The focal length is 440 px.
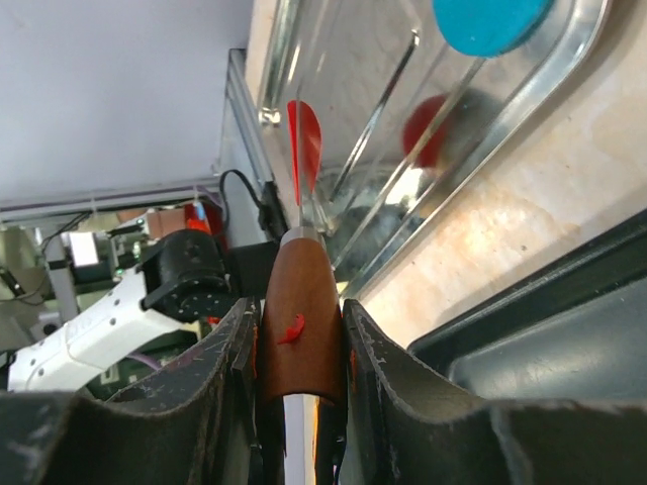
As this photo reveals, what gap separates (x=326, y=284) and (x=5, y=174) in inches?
27.76

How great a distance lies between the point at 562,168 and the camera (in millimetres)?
169

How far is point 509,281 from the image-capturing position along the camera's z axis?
205 millimetres

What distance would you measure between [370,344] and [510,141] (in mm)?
131

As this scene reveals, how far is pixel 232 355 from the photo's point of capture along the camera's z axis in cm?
9.3

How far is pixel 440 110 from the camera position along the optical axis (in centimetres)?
22.6

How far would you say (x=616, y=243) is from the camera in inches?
5.22

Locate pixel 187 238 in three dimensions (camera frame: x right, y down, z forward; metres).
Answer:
(-0.137, -0.003, 0.436)

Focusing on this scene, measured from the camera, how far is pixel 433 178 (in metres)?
0.24

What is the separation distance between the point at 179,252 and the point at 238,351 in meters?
0.35

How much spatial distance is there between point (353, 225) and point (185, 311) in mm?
195

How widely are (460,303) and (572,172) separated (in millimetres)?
97

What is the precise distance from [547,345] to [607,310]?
0.03 metres

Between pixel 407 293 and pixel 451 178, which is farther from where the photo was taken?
pixel 407 293

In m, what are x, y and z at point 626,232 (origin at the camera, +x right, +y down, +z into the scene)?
(0.089, -0.003, 0.129)

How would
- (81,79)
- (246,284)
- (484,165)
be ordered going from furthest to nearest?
(81,79)
(246,284)
(484,165)

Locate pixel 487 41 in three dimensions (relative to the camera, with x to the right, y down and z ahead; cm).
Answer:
(6.9, -8.5, 18.5)

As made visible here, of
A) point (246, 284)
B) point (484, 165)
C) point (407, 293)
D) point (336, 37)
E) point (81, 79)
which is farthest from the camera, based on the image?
point (81, 79)

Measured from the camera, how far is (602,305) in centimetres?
16.3

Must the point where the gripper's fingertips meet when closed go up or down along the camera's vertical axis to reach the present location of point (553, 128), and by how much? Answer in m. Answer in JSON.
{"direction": "up", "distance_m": 0.065}

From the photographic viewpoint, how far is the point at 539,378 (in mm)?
197

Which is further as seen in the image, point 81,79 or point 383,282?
point 81,79

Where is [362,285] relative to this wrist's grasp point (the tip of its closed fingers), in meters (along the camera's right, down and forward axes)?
(0.036, 0.011, 0.184)

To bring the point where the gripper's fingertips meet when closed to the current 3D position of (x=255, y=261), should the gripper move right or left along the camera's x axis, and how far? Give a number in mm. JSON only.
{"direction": "left", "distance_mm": 65}

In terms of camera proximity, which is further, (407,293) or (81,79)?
(81,79)

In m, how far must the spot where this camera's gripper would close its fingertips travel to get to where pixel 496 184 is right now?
0.11

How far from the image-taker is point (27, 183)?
674 millimetres
